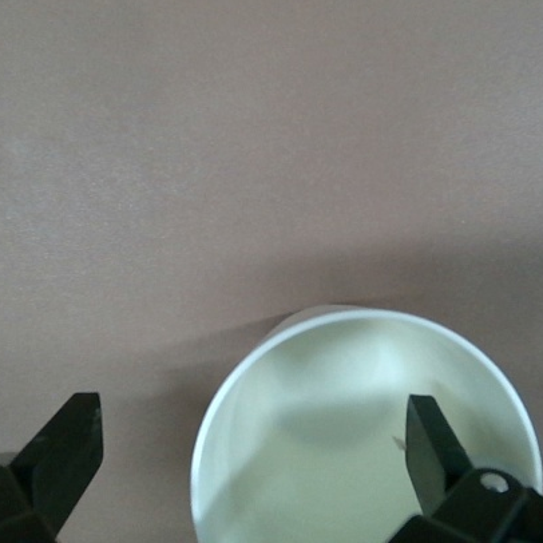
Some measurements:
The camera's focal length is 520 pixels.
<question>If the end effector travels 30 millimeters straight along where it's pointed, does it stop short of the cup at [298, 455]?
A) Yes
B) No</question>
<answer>B) No</answer>
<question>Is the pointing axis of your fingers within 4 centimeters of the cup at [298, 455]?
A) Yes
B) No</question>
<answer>A) Yes</answer>
